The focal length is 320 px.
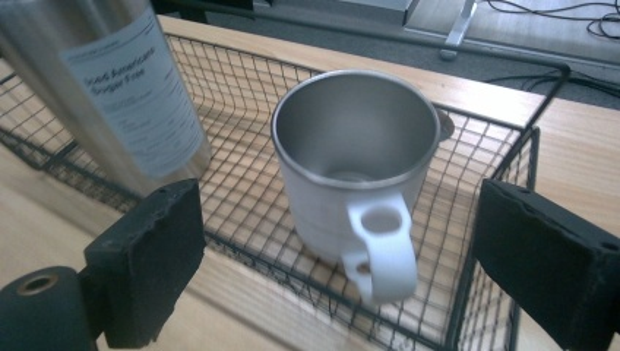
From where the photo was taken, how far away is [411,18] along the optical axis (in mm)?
1608

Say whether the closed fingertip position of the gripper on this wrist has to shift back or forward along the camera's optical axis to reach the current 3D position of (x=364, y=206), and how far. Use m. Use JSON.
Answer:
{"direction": "forward", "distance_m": 0.032}

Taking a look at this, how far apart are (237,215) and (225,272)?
4.6 cm

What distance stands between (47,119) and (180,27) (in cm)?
21.1

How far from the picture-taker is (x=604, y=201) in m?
0.24

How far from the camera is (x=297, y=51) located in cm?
39.5

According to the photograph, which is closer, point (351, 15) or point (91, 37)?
point (91, 37)

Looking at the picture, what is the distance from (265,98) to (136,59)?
168 mm

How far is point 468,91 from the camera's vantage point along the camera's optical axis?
0.33 metres

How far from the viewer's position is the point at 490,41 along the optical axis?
147.8 cm

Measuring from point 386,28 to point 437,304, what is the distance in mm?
1620

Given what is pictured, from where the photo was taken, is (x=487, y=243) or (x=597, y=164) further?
(x=597, y=164)

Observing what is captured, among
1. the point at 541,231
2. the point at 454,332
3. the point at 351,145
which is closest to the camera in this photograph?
the point at 541,231

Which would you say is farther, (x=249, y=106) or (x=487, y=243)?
(x=249, y=106)

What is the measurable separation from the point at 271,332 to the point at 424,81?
0.946 ft

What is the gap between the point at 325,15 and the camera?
5.581ft

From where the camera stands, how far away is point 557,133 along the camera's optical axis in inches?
11.28

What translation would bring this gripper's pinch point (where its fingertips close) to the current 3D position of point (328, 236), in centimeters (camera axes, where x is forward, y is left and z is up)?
(6.9, -0.2, -2.8)

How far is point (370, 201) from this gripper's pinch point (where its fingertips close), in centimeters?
3.8

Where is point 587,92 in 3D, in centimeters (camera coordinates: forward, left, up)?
(123.8, -108.9, 32.2)

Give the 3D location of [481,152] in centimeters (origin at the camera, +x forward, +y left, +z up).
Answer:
(27.8, -15.1, 1.9)

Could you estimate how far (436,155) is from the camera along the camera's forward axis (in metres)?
0.28

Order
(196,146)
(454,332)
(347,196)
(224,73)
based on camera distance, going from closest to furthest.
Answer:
(347,196) < (454,332) < (196,146) < (224,73)

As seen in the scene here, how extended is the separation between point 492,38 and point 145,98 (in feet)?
5.65

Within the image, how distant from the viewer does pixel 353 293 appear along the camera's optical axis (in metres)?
0.21

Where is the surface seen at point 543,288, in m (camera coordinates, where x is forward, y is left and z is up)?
(0.070, -0.052, -0.025)

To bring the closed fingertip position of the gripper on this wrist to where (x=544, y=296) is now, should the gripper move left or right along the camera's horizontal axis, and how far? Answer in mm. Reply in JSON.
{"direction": "right", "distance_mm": 43}
